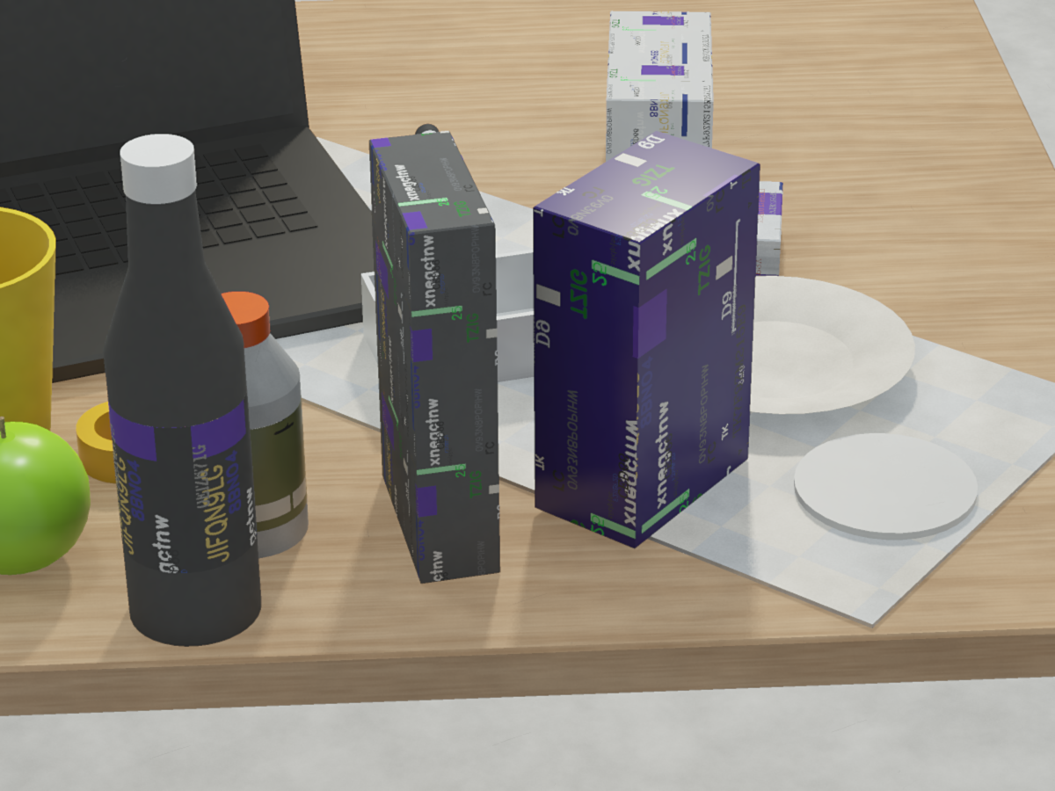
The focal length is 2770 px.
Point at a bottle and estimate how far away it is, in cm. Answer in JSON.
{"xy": [178, 416], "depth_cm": 117.2}
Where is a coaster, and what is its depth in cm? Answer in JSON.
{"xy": [885, 486], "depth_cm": 133.0}
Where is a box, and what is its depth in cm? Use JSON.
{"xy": [643, 335], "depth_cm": 123.6}
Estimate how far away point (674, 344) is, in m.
1.262
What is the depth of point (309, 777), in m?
2.103
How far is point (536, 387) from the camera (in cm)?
128.6
